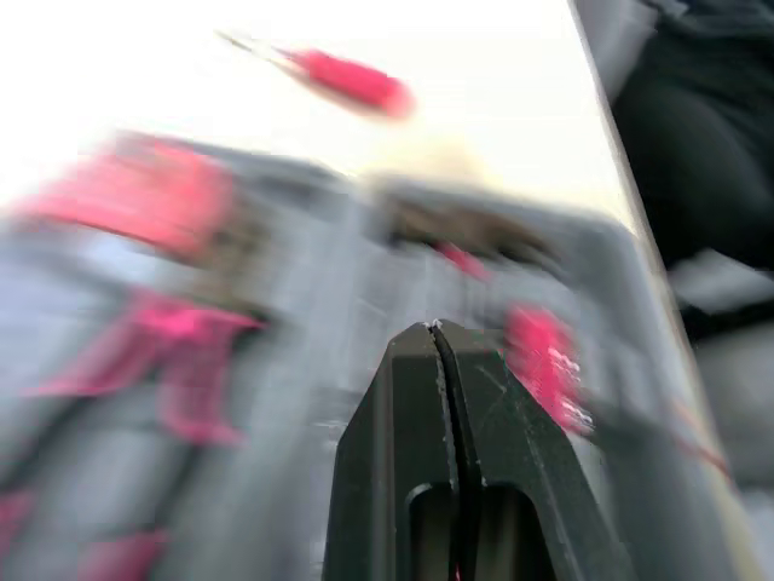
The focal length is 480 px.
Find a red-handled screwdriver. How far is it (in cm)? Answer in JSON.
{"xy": [360, 84], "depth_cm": 28.1}
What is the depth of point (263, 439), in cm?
12.9
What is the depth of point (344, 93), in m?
0.286
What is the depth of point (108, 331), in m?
0.146
